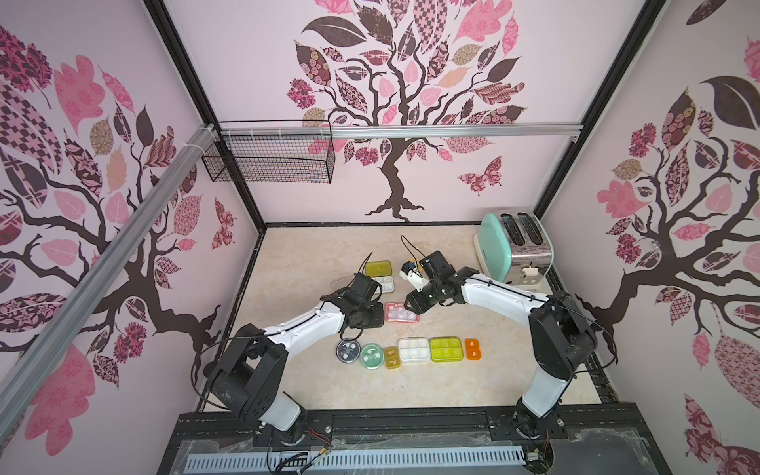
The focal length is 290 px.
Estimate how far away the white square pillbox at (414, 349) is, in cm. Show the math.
Edge pixels: (399, 349), (430, 349)
Real size ≈ 9.6 cm
Apparent size = 430 - 399 = 31 px
Depth = focal length * real size / apparent size = 290 * 9.6 / 31 = 89.8 cm
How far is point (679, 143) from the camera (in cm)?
65.9
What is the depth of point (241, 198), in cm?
111.4
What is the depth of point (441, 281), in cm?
71.7
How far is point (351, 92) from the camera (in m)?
0.87
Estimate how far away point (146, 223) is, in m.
0.64
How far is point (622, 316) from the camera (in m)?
0.83
